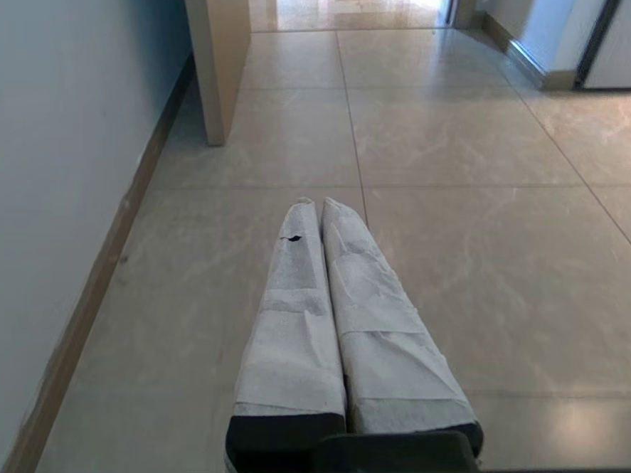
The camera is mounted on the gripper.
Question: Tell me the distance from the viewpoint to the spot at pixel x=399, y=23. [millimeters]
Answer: roughly 2258 millimeters

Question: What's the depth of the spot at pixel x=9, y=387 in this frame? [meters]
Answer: roughly 0.64 meters

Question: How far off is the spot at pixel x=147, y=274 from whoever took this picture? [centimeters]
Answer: roughly 102 centimeters

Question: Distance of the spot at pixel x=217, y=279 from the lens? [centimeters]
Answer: roughly 101 centimeters

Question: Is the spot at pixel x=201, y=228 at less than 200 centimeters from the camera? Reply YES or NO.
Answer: YES

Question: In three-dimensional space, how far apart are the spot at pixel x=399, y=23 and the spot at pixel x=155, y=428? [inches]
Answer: roughly 84 inches

